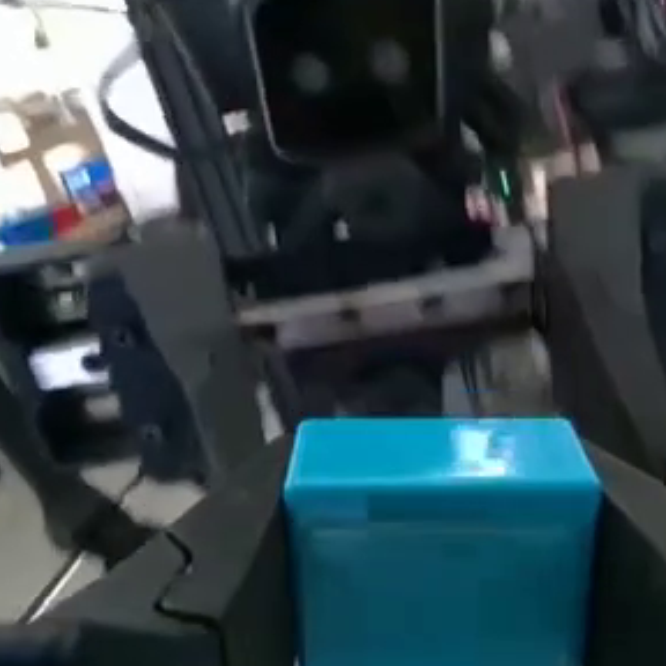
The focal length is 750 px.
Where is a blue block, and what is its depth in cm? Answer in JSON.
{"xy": [442, 507], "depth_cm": 8.0}
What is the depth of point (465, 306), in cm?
17.8
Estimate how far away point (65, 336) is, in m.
0.173
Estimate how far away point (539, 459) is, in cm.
8.4
